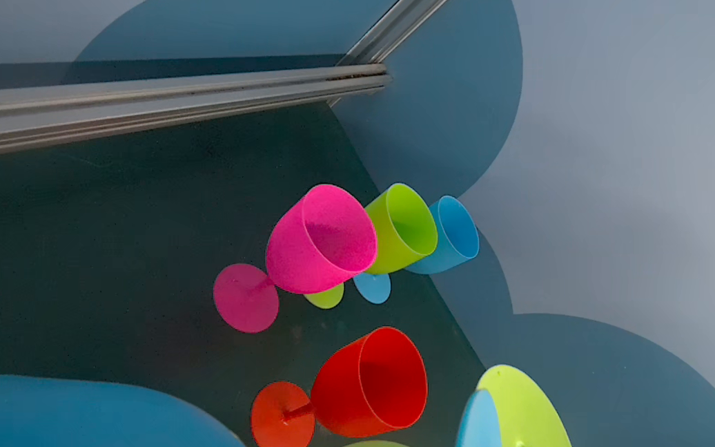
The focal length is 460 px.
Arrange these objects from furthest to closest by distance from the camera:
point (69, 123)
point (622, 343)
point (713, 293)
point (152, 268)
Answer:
point (622, 343) → point (713, 293) → point (152, 268) → point (69, 123)

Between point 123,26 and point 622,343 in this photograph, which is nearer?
point 123,26

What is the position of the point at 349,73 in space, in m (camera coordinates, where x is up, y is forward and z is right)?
(0.201, 0.710, -0.004)

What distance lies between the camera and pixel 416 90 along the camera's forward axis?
75.6 cm

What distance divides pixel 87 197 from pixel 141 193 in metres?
0.046

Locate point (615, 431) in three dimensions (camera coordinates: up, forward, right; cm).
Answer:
(-34.5, 73.4, 45.9)

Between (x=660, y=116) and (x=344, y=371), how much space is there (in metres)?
0.516

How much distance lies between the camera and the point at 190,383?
0.454m

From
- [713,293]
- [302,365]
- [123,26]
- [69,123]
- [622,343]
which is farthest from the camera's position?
[622,343]

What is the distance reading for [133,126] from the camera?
1.510 ft

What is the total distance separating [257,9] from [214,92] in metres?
0.093

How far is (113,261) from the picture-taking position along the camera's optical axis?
460mm

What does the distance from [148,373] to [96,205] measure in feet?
0.491

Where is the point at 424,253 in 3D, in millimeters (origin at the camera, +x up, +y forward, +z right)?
(-33, 506, 77)

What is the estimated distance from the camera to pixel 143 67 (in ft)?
1.682

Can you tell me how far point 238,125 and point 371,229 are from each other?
0.868ft

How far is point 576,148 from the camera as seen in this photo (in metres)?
0.641

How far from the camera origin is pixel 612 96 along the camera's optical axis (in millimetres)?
595

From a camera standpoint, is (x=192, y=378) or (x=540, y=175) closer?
(x=192, y=378)

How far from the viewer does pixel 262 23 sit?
55.4cm

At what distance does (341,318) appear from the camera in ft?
1.989

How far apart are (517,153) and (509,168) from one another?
27 mm

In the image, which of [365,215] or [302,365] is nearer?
[365,215]
